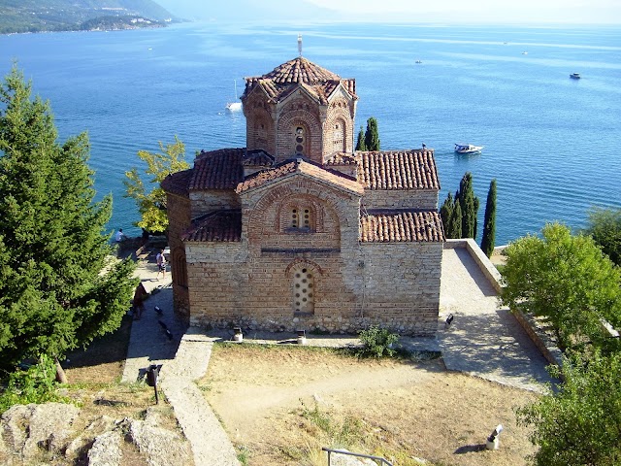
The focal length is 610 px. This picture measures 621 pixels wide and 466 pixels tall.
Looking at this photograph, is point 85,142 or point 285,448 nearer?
point 285,448

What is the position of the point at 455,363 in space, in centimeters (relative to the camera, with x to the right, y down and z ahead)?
(466, 420, 1967)

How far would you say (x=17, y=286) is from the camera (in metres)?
16.2

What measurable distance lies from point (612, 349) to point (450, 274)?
9.31m

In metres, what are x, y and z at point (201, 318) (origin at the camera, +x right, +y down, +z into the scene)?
(-3.77, 2.97, 21.16)

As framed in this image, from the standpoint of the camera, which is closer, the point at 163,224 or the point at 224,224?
the point at 224,224

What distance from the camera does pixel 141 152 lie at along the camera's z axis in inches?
1347

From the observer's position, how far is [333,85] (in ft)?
68.1

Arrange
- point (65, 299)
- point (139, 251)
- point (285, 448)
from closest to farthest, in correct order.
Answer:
1. point (285, 448)
2. point (65, 299)
3. point (139, 251)

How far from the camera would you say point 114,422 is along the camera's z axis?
13844 millimetres

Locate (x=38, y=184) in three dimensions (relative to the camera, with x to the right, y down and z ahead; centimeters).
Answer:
(-727, -128, 1634)

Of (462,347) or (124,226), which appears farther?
(124,226)

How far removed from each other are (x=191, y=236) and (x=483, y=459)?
1101 cm

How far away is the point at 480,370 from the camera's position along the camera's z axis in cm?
1933

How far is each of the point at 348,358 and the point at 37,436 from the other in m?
9.80

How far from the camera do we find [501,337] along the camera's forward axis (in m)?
21.6

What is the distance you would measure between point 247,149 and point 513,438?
12.7 metres

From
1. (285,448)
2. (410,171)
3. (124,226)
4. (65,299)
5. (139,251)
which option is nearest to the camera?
(285,448)

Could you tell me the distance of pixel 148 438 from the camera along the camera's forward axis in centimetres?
1323

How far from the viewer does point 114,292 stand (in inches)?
721

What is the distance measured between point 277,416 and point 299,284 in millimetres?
5419

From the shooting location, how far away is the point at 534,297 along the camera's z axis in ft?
66.7

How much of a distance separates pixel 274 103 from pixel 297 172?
280 cm
